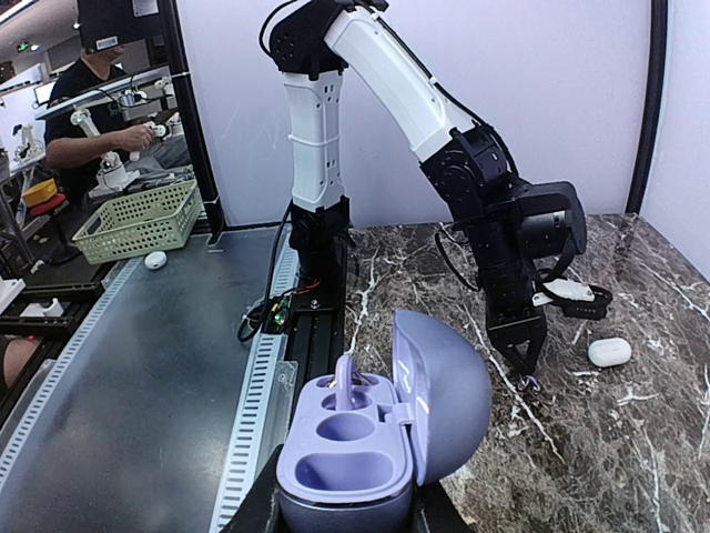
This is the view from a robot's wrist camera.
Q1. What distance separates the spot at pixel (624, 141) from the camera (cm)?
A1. 68.5 cm.

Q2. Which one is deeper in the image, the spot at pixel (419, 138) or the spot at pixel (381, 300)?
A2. The spot at pixel (381, 300).

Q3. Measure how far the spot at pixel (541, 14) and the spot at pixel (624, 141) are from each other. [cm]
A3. 35.5 cm.

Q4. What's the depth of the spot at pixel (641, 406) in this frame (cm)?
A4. 34.8 cm.

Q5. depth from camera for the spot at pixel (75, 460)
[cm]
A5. 36.3 cm.

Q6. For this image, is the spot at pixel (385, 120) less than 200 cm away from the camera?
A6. Yes.

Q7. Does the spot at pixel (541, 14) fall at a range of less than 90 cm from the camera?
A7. Yes.

